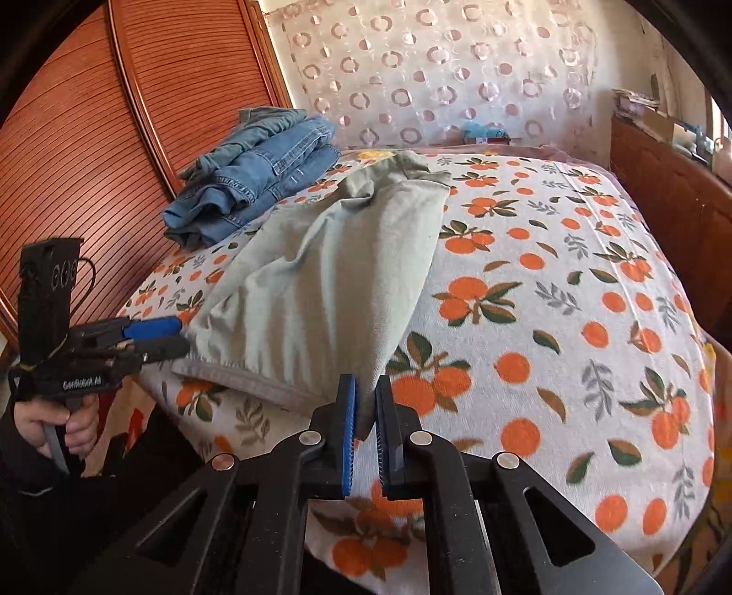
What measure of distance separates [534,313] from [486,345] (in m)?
0.043

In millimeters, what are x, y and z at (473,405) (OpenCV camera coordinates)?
(57, 48, 132)

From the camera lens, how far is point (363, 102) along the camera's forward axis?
1.657 meters

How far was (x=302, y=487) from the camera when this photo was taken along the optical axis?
0.063 meters

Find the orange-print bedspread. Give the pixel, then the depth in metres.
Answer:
[549, 321], 0.152 metres

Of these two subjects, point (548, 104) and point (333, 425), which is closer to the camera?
point (333, 425)

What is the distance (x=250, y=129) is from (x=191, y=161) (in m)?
0.663

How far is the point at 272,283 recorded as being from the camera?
21.9 cm

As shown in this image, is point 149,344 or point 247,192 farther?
point 247,192

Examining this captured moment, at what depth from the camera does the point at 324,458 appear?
7.2 centimetres

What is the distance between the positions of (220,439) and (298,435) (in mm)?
109

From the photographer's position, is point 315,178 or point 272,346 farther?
point 315,178

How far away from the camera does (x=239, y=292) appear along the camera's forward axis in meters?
0.219

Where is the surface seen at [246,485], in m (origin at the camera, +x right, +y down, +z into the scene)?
(-0.032, 0.047, 0.061)

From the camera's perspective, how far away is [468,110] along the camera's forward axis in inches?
58.27

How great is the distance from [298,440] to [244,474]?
20 mm

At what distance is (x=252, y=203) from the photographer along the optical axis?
352mm

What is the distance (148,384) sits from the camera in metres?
0.201

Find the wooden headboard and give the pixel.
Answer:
(92, 160)
